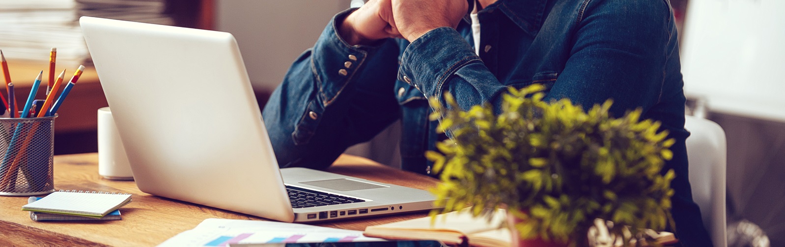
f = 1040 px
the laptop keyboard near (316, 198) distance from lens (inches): 49
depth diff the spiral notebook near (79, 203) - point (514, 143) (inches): 12
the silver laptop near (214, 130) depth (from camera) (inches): 44
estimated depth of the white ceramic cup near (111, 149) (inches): 54
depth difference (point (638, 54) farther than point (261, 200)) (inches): 7
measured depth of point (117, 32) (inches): 45
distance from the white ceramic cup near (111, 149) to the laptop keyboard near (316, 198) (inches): 12
